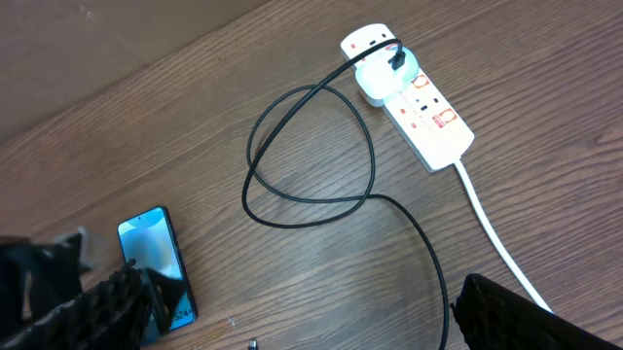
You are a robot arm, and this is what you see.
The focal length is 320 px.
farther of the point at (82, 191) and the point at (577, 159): The point at (82, 191).
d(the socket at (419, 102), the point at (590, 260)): 25.4 centimeters.
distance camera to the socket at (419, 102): 37.9 centimeters.
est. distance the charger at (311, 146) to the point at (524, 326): 35.6 centimeters.
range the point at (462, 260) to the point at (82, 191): 52.6 centimeters.
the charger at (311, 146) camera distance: 41.6 centimeters.
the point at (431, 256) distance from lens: 36.2 centimeters.
